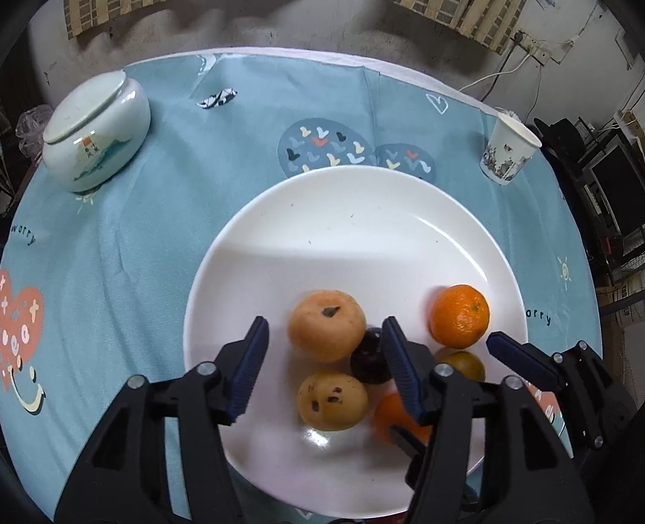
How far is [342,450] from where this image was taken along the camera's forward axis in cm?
13.1

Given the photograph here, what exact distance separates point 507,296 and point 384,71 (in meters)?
0.37

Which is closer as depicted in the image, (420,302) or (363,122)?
(420,302)

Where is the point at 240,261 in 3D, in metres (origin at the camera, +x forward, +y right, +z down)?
(0.154, -0.052, 0.000)

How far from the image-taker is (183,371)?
0.447 feet

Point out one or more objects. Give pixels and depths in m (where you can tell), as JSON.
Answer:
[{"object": "paper cup", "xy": [508, 151], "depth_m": 0.223}, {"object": "white plate", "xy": [345, 226], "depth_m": 0.191}, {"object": "sharp orange", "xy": [460, 316], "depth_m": 0.144}, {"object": "brown pear", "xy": [326, 326], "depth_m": 0.131}, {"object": "lidded ceramic jar", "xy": [95, 132]}, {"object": "smaller tan fruit", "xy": [333, 401], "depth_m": 0.113}]

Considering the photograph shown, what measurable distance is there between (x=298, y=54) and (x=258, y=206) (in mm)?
325

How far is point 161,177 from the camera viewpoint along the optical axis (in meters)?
0.18

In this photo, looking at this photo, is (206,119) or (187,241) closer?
(187,241)

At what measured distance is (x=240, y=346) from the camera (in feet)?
0.30

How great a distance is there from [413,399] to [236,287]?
120 mm

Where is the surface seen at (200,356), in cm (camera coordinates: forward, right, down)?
(12.1, -6.8, 5.3)

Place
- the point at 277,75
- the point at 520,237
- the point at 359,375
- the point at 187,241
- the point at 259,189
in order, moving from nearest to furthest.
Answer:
the point at 359,375 < the point at 187,241 < the point at 259,189 < the point at 520,237 < the point at 277,75

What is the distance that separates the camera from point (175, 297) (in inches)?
6.03

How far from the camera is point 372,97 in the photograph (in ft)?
0.89

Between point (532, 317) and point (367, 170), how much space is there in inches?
9.35

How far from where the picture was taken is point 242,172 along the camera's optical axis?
20.0 centimetres

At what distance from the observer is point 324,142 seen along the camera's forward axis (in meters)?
0.23
